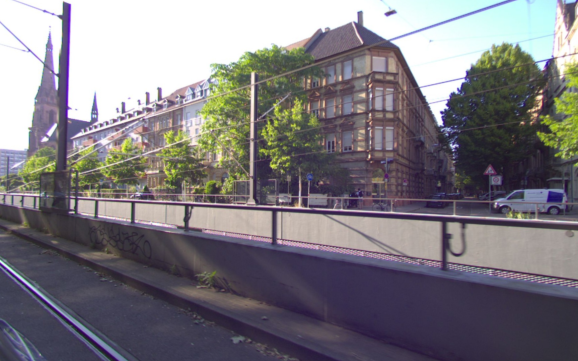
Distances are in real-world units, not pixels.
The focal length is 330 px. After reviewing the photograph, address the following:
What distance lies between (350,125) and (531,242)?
26.2 m

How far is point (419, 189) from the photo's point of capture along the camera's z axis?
50.1m

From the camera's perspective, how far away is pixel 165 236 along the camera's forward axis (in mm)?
20913

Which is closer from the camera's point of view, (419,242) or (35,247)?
(35,247)

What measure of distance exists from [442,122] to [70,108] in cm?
4025

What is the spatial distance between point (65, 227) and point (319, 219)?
8.38 meters

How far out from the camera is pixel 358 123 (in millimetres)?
33417

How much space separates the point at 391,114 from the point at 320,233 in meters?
22.7

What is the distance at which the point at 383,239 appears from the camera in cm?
1135

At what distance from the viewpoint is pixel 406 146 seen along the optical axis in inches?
1605

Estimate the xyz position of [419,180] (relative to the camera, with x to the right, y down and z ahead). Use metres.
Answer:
(19.75, -0.04, 50.18)

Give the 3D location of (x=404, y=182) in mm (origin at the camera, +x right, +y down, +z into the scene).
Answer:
(12640, 237, 36128)

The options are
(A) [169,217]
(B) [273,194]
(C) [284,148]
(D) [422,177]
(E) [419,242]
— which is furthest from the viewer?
(D) [422,177]

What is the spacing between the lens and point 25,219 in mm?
11890

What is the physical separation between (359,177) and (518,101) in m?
19.7

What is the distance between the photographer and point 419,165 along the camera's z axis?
45019 mm

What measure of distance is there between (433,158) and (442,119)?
22.4 meters

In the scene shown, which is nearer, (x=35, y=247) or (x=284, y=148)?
(x=35, y=247)

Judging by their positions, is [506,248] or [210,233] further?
[210,233]

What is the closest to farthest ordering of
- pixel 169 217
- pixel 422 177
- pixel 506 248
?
pixel 506 248 → pixel 169 217 → pixel 422 177

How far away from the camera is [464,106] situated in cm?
3781

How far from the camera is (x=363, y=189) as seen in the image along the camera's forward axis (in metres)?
32.8

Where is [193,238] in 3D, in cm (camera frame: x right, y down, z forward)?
(-544, 323, 1890)
